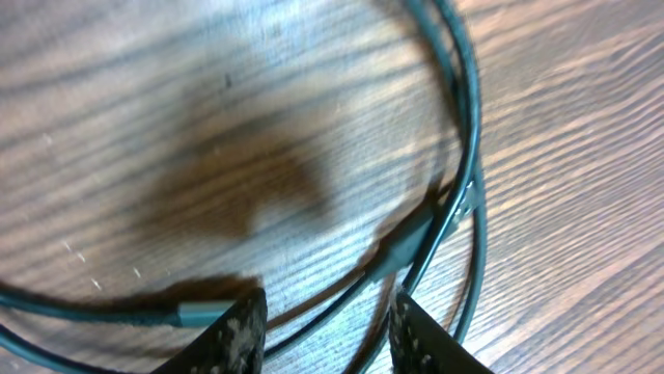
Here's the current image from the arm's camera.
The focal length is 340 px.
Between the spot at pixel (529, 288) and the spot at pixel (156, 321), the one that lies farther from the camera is the spot at pixel (529, 288).
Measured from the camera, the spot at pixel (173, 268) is 11 cm away.
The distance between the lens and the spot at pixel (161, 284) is 11 cm.
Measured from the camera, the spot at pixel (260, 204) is 11 cm away.
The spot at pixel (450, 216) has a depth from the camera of 12 cm.
